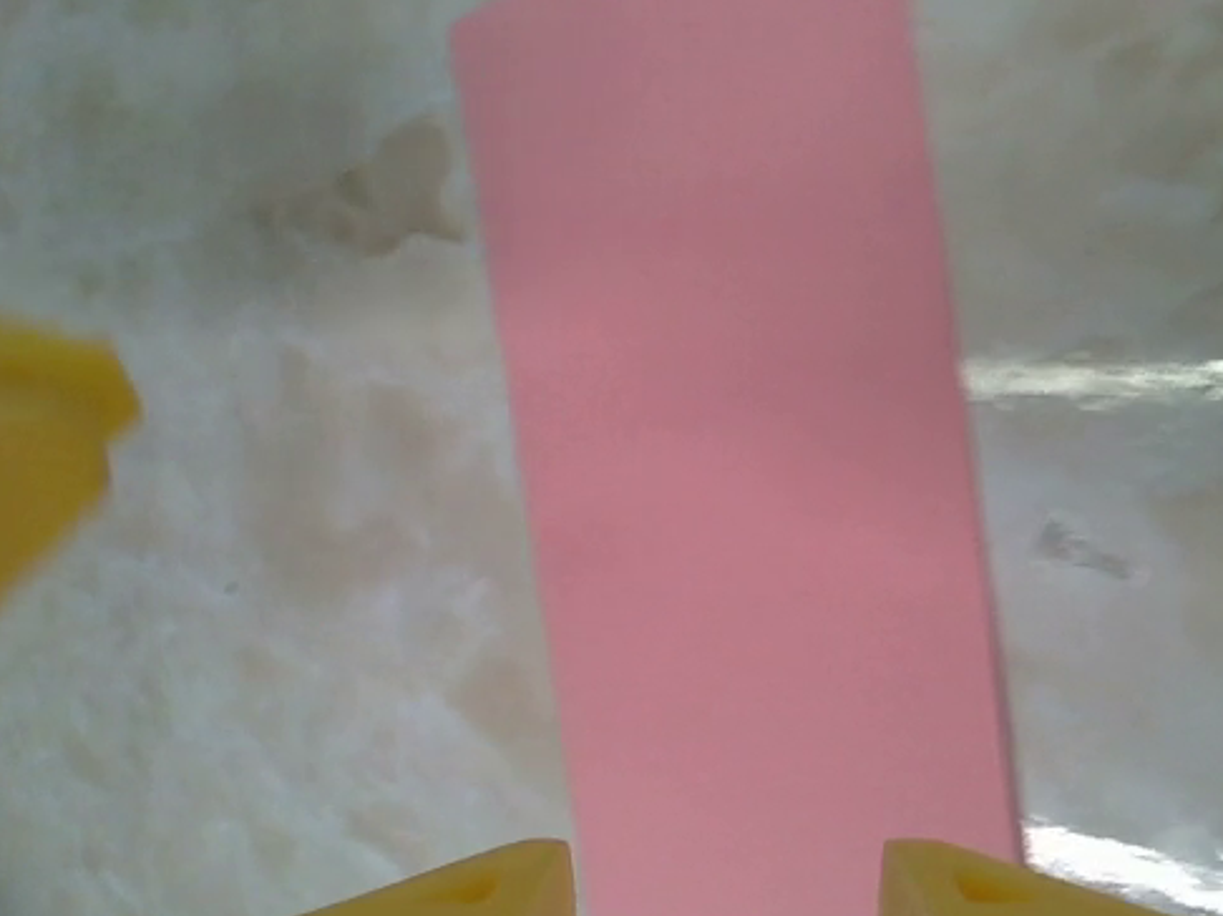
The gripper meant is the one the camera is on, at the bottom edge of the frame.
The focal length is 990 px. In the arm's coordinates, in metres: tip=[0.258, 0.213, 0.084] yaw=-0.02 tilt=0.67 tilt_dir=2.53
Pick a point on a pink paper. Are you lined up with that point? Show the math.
Pink paper: at (698, 111)
Spot straight below the gripper: (988, 698)
Offset right in the picture ≈ -0.052 m
Offset up in the picture ≈ 0.097 m
Picture right, in the arm's axes = (cos(yaw), sin(yaw)) = (cos(-0.02), sin(-0.02)) = (1.000, -0.020)
Picture up, in the arm's axes = (-sin(yaw), cos(yaw)) = (0.020, 1.000)
Move = offset right * picture right + offset up * picture up = -0.052 * (1.000, -0.020) + 0.097 * (0.020, 1.000) = (-0.050, 0.098) m
Goal = tip + move = (0.258, 0.213) + (-0.050, 0.098) = (0.208, 0.311) m
Length of the move = sqrt((-0.050)^2 + 0.098^2) = 0.110 m
Lined up (within 0.02 m)? 0.110 >= 0.02, so no
